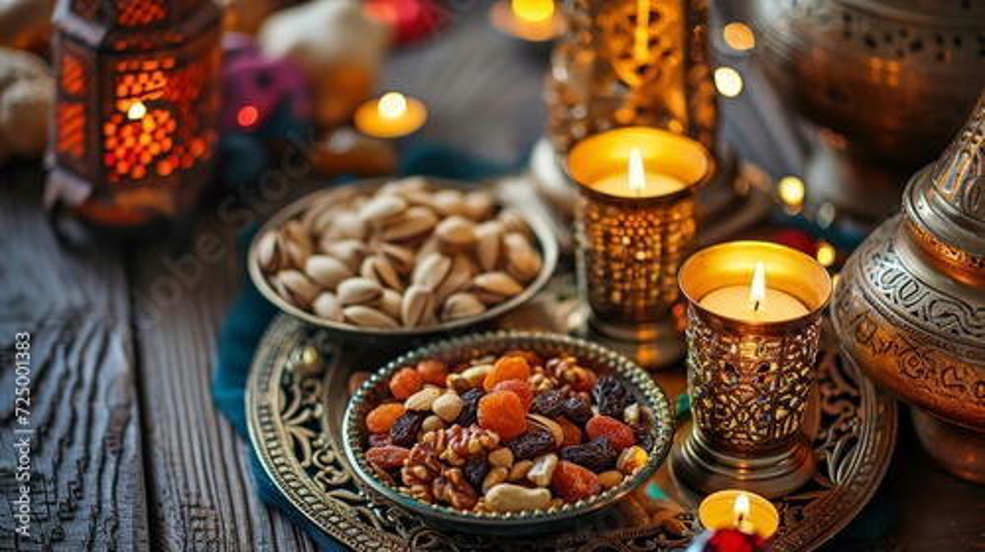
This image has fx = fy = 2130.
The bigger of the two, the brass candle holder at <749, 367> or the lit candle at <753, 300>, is the brass candle holder.
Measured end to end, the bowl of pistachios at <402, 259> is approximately 135 mm.
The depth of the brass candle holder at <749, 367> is 818 mm.
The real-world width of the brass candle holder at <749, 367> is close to 49 mm.
